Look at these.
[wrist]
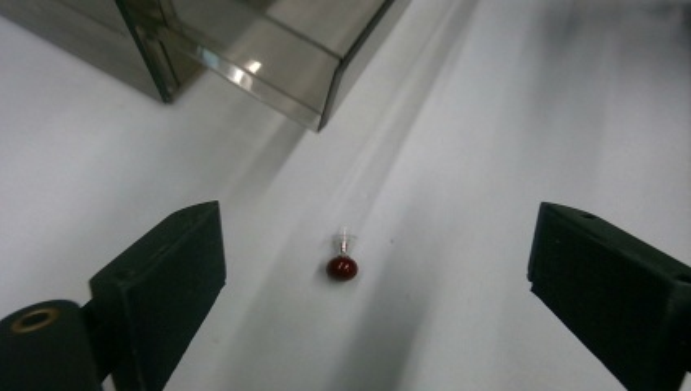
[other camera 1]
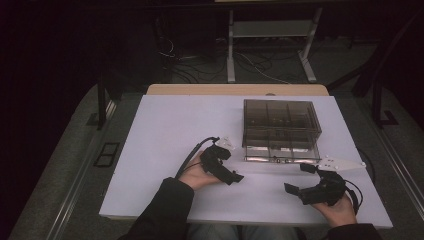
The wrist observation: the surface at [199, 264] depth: 8.0 centimetres
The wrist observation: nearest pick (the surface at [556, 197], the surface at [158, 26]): the surface at [158, 26]
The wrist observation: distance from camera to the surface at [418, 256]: 14.3 centimetres
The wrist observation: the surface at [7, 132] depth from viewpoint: 13.7 centimetres
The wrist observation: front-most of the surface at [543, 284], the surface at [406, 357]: the surface at [543, 284]
